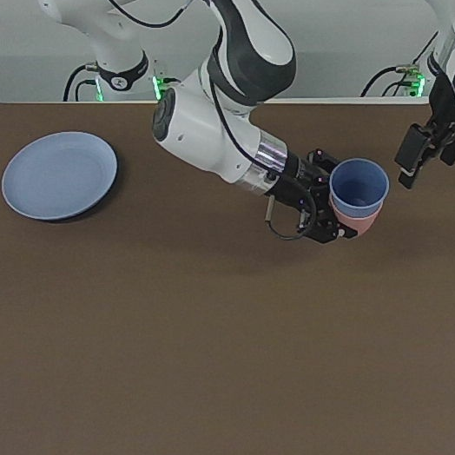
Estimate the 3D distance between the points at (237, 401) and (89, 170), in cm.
57.1
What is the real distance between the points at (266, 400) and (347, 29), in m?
1.369
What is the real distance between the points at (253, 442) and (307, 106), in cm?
73.9
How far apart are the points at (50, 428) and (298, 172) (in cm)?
55.0
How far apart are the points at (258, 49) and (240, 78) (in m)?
0.044
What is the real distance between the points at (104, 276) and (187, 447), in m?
0.342
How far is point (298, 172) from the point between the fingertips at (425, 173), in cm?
17.8
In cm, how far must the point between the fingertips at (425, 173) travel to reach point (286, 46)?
25.8
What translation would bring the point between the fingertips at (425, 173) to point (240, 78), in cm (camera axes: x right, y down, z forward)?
-25.1, -11.6, -7.0
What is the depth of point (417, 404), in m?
0.856
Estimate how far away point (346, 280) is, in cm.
98.0
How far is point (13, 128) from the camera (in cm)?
118.0
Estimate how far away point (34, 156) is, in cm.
112.1
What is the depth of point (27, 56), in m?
1.855
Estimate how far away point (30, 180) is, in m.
1.090
